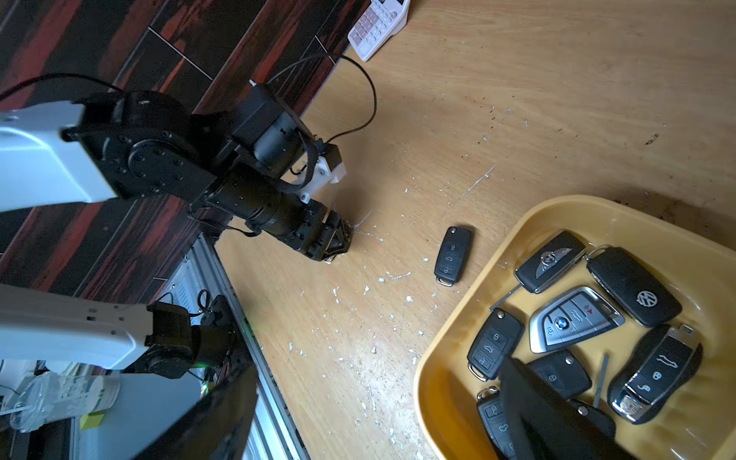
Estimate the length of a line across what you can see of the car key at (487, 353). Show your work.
Physical size ≈ 6.9 cm
Edge pixels: (474, 374), (512, 316)
Size in the image = √((512 - 474)² + (374 - 316)²) = 69 px
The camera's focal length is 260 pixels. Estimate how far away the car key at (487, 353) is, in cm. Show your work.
Distance from the camera = focal length × physical size / size in the image = 260 × 6.9 / 69 = 26.0 cm
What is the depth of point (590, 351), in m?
0.23
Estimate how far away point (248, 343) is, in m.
0.46
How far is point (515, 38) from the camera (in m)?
0.39
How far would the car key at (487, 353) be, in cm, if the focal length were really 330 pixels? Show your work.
Distance from the camera = focal length × physical size / size in the image = 330 × 6.9 / 69 = 33.0 cm
